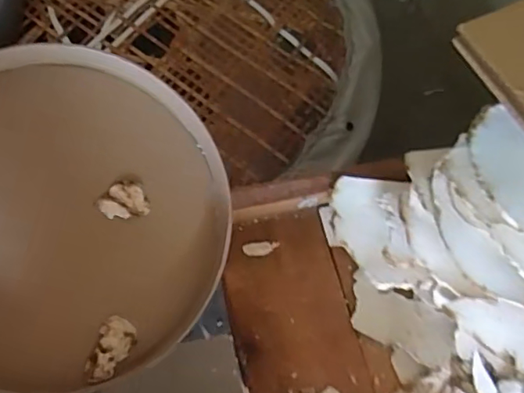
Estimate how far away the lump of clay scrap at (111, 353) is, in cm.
44.6
